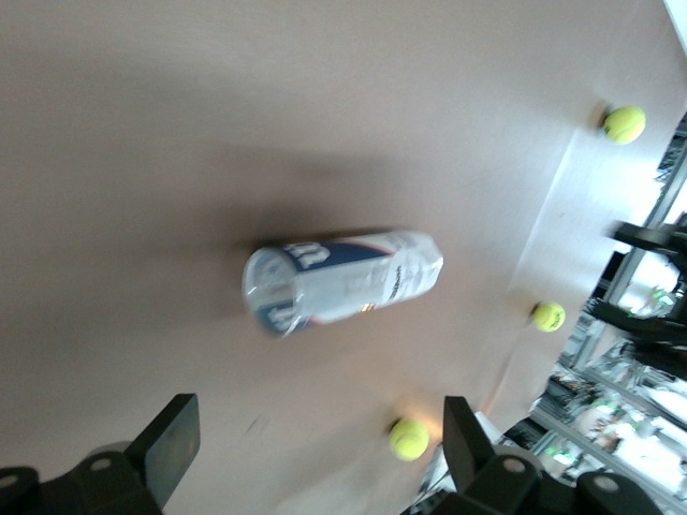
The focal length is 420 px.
Let me know the depth of the can at column 344, row 282. I need it in centimetres. Answer: 35.3 cm.
What's the depth to the spot at pixel column 73, row 57, in centimetres? Answer: 22.0 cm.
what depth is the spot at pixel column 399, row 45 at
I need it in centimetres. Answer: 37.3 cm.
How far does the camera sit from the spot at pixel column 347, row 397, in centimetres? Answer: 58.0 cm.
Measure the spot at pixel column 100, row 35 to the can at column 344, row 282, straight line. I need it in centimetres. Answer: 23.2 cm.
The spot at pixel column 474, row 407 and the spot at pixel column 132, row 191: which one is nearer to the camera? Answer: The spot at pixel column 132, row 191.
For this image, determine the depth of the spot at pixel column 388, row 56. I need it in centimetres. Answer: 37.0 cm.
What's the distance to the spot at pixel column 100, row 35 from the camera position, in centimetres? Answer: 22.4 cm.
